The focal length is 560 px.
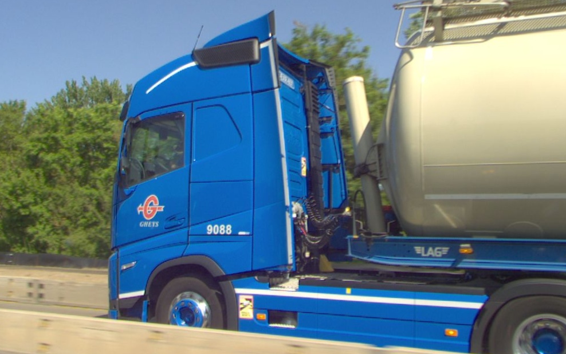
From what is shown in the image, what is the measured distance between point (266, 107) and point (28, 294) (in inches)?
318

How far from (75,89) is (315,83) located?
68220mm

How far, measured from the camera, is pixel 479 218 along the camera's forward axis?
5822 millimetres

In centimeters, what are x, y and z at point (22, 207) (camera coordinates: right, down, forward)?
(-1174, 130, 2451)

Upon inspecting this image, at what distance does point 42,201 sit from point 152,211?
867 inches

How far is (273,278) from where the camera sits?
6.27 m

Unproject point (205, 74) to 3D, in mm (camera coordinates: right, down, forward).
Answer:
(-937, -1186, 6816)

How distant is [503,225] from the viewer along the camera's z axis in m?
5.81

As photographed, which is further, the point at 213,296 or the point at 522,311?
the point at 213,296

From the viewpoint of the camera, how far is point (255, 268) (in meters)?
6.22

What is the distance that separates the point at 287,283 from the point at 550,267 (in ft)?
8.56

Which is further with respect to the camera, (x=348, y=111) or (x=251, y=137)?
(x=348, y=111)

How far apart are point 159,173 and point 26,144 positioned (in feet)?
76.4

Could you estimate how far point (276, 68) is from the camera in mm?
6453

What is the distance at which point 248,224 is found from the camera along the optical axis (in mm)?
6328

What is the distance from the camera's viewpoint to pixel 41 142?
2705 cm

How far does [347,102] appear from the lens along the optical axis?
8293mm

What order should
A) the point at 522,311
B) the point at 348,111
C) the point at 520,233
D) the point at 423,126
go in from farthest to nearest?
the point at 348,111 > the point at 423,126 > the point at 520,233 > the point at 522,311

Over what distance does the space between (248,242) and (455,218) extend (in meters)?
2.21

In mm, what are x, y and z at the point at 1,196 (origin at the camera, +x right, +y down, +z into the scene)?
(-14518, 945, 28008)

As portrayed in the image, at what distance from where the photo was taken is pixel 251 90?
6.52 meters

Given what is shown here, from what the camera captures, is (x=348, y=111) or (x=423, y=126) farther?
(x=348, y=111)

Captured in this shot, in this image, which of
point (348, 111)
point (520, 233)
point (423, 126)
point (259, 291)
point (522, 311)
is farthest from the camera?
point (348, 111)
